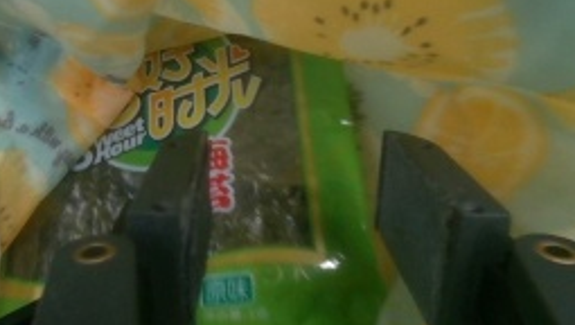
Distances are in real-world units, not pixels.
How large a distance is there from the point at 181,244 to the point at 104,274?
1.3cm

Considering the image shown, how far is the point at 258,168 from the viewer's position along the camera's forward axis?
13.0cm

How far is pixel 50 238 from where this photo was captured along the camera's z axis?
13.5 centimetres

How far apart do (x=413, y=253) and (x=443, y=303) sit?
0.035 feet

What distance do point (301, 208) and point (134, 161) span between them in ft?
0.16

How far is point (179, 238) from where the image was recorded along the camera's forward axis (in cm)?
7.2

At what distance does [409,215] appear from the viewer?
3.57 inches

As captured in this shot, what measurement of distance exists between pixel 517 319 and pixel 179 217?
0.165 feet

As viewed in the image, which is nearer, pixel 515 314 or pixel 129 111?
pixel 515 314

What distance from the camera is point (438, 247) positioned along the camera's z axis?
0.263ft

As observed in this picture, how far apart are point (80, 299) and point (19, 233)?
9.1 centimetres

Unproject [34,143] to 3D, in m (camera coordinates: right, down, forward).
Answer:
(-0.074, -0.006, 0.138)

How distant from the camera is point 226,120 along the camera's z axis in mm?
135

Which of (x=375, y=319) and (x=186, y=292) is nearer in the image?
(x=186, y=292)

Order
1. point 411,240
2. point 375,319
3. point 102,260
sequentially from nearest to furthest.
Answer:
point 102,260
point 411,240
point 375,319

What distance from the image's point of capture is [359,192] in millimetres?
129

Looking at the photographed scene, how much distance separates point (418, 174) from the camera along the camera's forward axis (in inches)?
3.48

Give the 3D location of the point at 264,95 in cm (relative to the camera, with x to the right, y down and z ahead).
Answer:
(-0.7, -1.9, 13.9)

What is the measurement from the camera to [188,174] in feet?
0.27

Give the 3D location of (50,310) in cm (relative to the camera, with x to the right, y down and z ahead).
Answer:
(-2.8, 1.7, 5.7)

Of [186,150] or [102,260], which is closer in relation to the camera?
[102,260]

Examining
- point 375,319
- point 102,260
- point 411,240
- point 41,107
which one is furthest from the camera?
point 41,107
